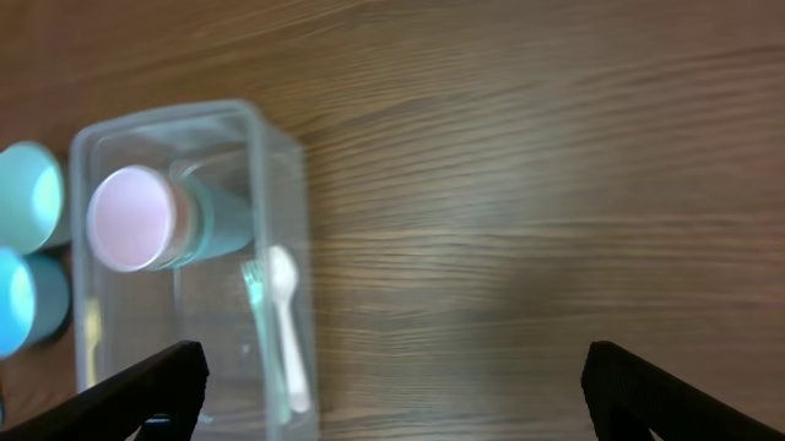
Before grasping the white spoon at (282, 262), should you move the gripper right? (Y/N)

N

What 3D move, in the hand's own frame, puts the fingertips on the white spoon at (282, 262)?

left: 10.7 cm, down: 13.3 cm, forward: 26.9 cm

